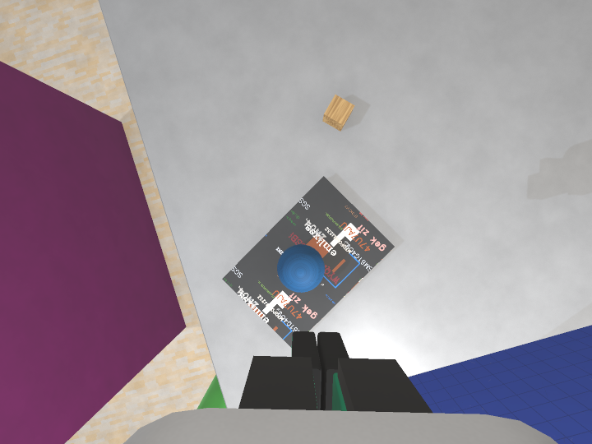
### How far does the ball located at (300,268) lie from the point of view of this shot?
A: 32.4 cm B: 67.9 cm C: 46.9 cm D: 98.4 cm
A

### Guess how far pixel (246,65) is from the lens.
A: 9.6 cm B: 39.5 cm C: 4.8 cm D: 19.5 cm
B

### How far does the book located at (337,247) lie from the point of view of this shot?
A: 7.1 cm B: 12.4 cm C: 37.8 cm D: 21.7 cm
C

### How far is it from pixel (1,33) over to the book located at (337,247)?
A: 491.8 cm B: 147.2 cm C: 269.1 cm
B

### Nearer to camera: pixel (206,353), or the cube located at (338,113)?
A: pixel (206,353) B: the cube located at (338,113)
B

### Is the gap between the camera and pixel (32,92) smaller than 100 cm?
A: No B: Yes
B

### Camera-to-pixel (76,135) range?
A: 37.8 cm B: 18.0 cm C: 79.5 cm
C

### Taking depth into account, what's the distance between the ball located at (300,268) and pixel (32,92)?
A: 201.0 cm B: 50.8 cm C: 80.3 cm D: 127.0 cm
C

